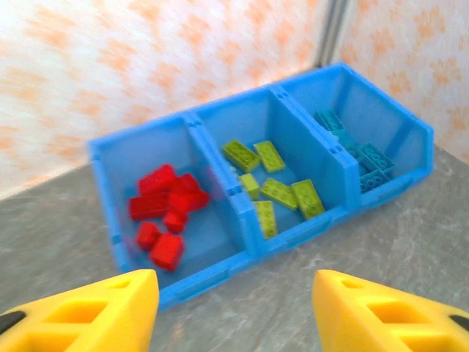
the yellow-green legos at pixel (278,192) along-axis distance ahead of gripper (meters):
0.340
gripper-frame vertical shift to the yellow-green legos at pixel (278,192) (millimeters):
down 154
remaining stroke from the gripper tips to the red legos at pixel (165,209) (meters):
0.303
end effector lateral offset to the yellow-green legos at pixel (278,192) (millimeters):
right 71
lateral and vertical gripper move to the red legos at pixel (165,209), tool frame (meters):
left 0.106, down 0.164
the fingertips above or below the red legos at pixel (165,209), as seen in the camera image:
below
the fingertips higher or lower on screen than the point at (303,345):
higher
